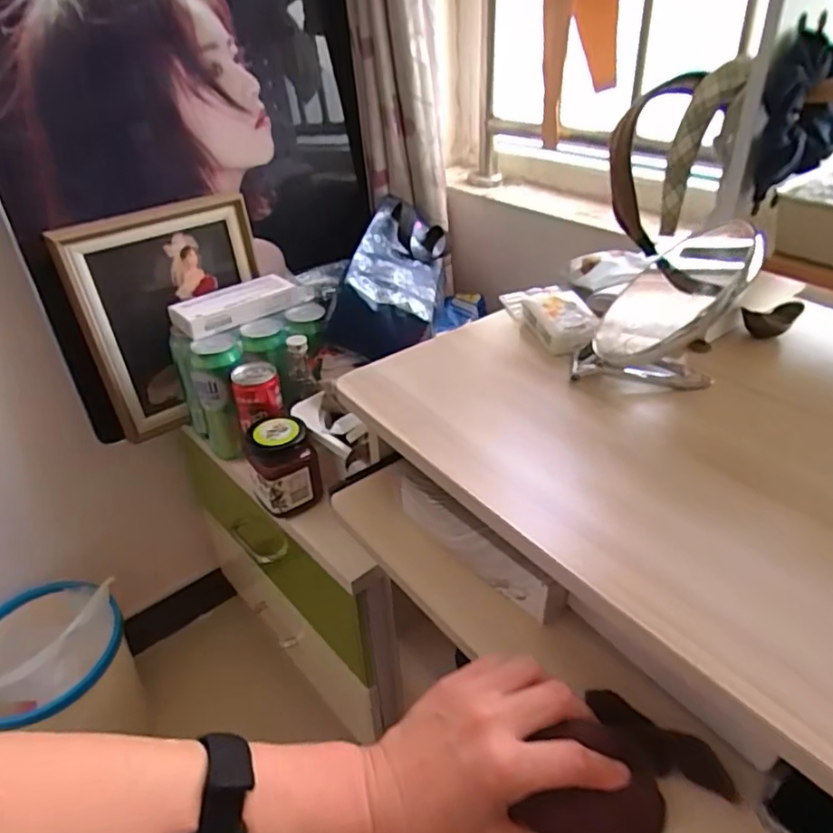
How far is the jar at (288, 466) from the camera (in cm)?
73.3
